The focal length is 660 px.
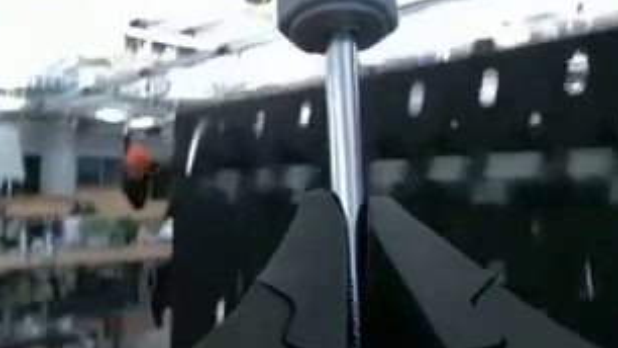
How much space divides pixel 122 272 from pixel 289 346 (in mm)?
3061

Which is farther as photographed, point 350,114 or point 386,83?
point 386,83

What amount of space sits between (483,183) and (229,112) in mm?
121

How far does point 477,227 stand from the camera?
0.589ft

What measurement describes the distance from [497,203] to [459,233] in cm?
1.4

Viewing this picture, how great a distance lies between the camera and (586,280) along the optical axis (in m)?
0.16

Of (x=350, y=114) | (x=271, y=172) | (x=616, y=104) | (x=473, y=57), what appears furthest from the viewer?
(x=271, y=172)

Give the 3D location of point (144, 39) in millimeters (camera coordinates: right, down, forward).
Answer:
(-1144, -938, 4462)

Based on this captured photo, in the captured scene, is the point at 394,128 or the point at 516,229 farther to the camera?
the point at 394,128

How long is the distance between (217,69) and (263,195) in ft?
14.93

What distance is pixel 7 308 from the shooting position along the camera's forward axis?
2.47m

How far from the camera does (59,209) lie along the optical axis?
2677 millimetres

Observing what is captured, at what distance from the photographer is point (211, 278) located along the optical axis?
269 millimetres

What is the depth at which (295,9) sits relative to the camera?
0.340 feet

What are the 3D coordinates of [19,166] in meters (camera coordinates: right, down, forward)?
(-1.076, -0.029, 2.407)

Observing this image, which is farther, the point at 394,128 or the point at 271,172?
the point at 271,172

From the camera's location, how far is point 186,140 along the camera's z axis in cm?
28.5

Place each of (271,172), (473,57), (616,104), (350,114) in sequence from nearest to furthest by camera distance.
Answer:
(350,114)
(616,104)
(473,57)
(271,172)

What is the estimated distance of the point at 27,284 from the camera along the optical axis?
251.3cm

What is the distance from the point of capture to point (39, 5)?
4.14 m

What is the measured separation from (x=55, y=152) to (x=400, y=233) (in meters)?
4.54

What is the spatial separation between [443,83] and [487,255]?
51 mm

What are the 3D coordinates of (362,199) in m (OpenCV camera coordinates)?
(0.008, 0.004, 0.102)
